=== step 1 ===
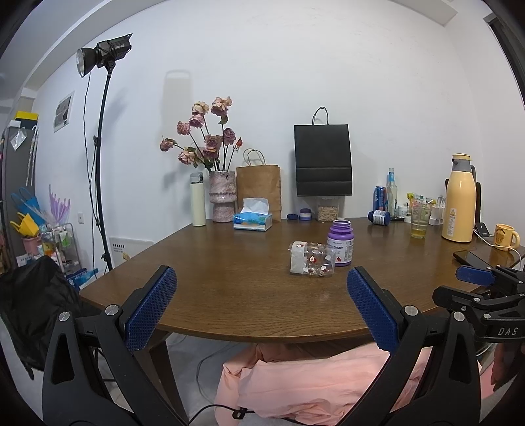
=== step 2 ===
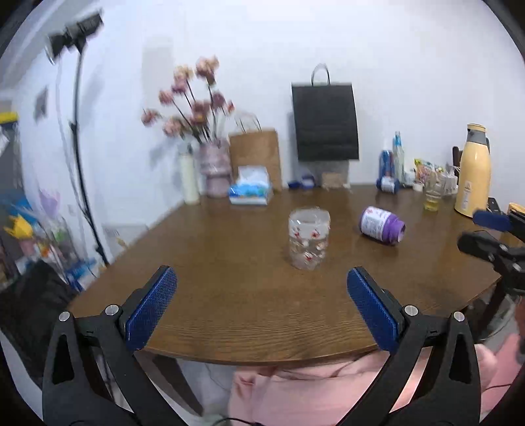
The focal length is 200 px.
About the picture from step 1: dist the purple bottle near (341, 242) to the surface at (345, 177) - 0.493 metres
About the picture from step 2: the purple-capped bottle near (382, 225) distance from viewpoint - 0.354 metres
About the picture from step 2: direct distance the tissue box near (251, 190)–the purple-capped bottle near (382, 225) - 0.436 metres
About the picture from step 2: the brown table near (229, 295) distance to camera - 0.276 metres
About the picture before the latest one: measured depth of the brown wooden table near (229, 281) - 0.376 metres
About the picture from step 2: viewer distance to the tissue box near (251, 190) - 0.676 metres
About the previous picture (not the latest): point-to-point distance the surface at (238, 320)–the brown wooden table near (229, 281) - 0.123 metres
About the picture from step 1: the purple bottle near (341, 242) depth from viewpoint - 0.411 metres
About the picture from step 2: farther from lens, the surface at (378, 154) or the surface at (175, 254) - the surface at (378, 154)
